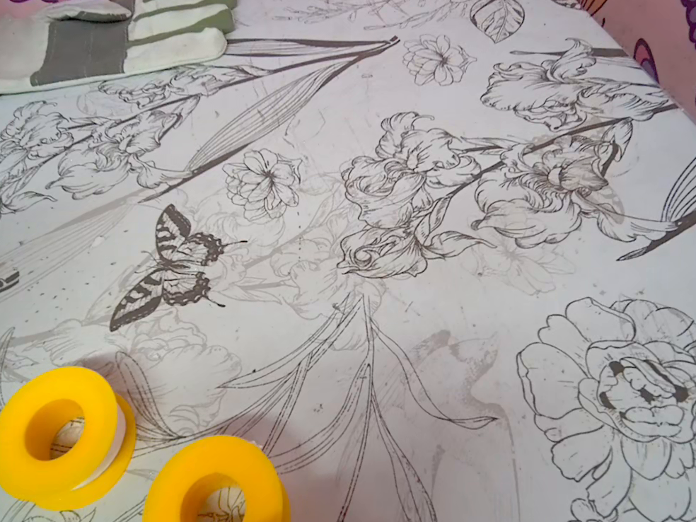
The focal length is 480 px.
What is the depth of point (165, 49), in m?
0.406
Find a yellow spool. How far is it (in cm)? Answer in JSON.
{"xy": [219, 461], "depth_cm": 20.7}
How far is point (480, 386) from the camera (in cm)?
24.1
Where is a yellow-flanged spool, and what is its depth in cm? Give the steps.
Location: (68, 482)
Edges: (16, 392), (107, 492)
Apparent size = sqrt((107 - 16)^2 + (492 - 392)^2) = 135 px
Actual size: about 6.3 cm
Depth = focal length * actual size / apparent size = 480 * 6.3 / 135 = 22.4 cm
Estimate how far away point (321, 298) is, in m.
0.276
